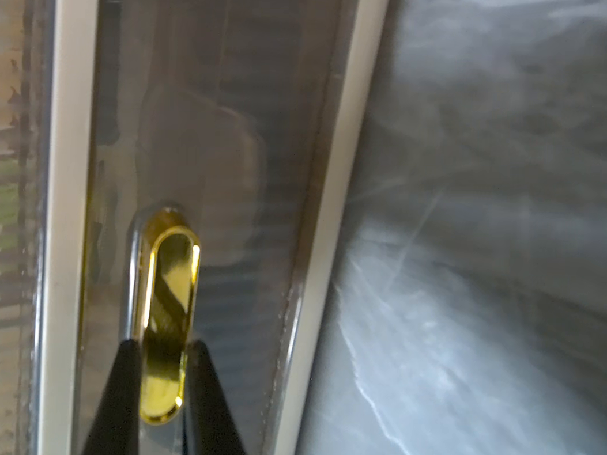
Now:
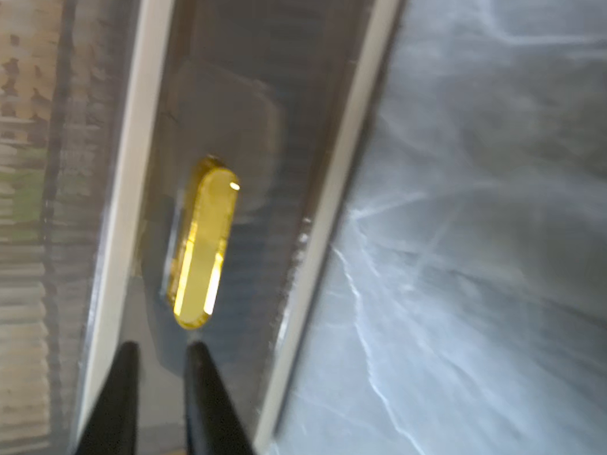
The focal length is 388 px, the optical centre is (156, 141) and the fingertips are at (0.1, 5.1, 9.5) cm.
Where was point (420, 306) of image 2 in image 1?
[404, 302]
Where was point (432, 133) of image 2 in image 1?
[408, 112]
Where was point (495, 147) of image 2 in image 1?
[476, 123]
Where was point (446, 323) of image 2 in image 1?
[432, 321]
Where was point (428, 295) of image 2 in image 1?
[412, 290]
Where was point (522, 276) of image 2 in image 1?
[511, 266]
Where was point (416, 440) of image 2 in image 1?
[407, 448]
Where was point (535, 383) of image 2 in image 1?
[532, 386]
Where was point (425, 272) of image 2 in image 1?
[408, 264]
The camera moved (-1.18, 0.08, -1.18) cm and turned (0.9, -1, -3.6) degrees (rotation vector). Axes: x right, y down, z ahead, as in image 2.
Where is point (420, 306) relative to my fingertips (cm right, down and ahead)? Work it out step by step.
Match in image 1: (404, 302)
Lens distortion: small, but non-square pixels can throw off triangulation
Depth ≈ 11.4 cm
Right of the camera ≈ 7.8 cm
Down from the camera ≈ 4.5 cm
From the fingertips = (right, down, depth) − fingertips = (7.8, 4.5, 11.4) − (0.1, 5.1, 9.5) = (7.7, -0.6, 1.9) cm
If I closed now, would that point be between the fingertips? no
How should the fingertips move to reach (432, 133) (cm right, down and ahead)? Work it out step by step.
Match in image 1: (408, 112)
Lens distortion: small
With the camera's turn undone = (408, 112) rotated by (-0.9, 1, 3.6) degrees = (419, 134)
Disparity in x = 419 − 432 = -13 px
Pixels from centre = 419 − 156 = 263 px
Depth = (focal length × move right − pixels from centre × move ahead) / disparity = (388 × (-1.18) − 263 × (-1.18)) / (-13) = (-457.84 − (-310.34)) / (-13) = -147.5 / (-13) = 11.3 cm
Right of the camera = (x − centre x) × depth / focal length = (432 − 156) × 11.3 / 388 = 8.0 cm
Down from the camera = (y − centre y) × depth / focal length = (133 − 141) × 11.3 / 388 = -0.2 cm
From the fingertips = (right, down, depth) − fingertips = (8.0, -0.2, 11.3) − (0.1, 5.1, 9.5) = (7.9, -5.3, 1.8) cm
If I closed now, would that point be between the fingertips? no
